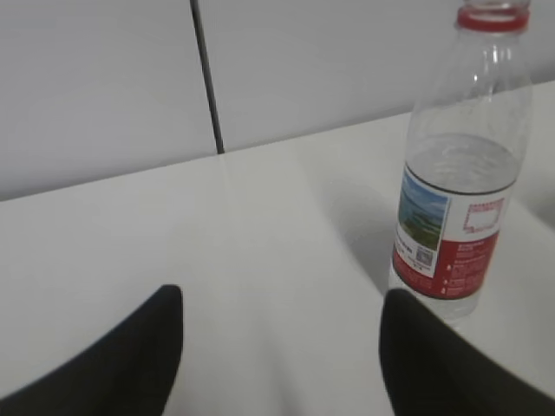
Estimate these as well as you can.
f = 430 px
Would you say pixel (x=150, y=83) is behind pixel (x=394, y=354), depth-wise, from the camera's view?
yep

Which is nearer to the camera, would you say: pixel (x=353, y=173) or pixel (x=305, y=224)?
pixel (x=305, y=224)

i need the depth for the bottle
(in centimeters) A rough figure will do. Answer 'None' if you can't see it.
22 centimetres

